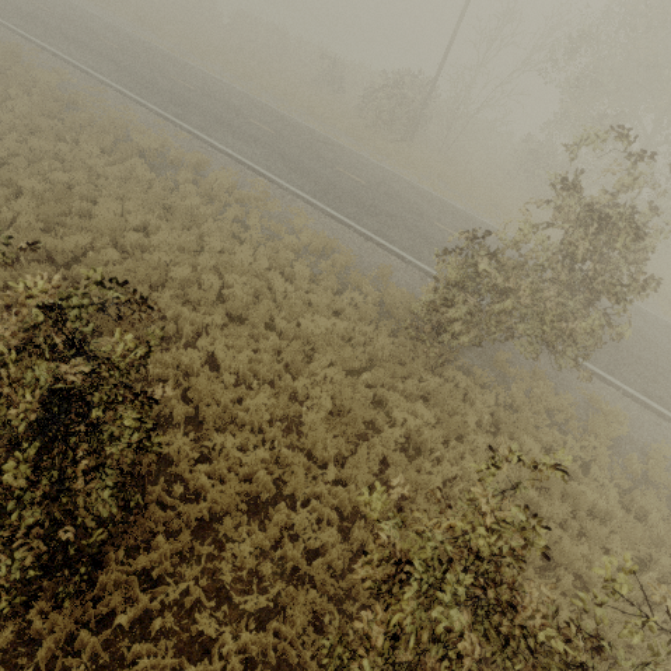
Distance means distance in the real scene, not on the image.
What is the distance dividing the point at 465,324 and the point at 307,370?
12.9 feet

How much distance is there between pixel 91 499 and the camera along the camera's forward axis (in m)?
4.80

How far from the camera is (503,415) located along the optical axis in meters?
10.2

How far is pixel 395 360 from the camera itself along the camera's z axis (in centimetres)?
1102

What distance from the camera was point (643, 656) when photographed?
7299 millimetres

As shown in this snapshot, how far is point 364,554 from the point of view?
394cm

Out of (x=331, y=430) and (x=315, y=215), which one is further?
(x=315, y=215)

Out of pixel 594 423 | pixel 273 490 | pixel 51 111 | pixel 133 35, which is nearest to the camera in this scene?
pixel 273 490

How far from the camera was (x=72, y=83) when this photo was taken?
710 inches

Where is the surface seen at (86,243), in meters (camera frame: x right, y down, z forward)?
(-5.76, -2.18, 10.68)

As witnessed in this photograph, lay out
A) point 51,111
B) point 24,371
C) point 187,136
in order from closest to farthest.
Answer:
point 24,371 → point 51,111 → point 187,136

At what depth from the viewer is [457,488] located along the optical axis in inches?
338

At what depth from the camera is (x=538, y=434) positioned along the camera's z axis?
34.3 ft

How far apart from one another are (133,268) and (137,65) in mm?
16323

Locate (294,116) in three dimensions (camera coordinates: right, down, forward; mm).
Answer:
(-2125, -11750, 23607)

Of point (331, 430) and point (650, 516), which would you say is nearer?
point (331, 430)

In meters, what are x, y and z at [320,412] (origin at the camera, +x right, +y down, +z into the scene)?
(-0.27, 1.47, 8.81)

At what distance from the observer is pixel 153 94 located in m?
19.2

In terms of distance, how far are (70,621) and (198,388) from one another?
375 cm

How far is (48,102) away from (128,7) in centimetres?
2220

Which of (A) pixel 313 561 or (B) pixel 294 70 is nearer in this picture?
(A) pixel 313 561

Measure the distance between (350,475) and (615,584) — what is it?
5.29 meters

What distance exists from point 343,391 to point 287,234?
5791 mm
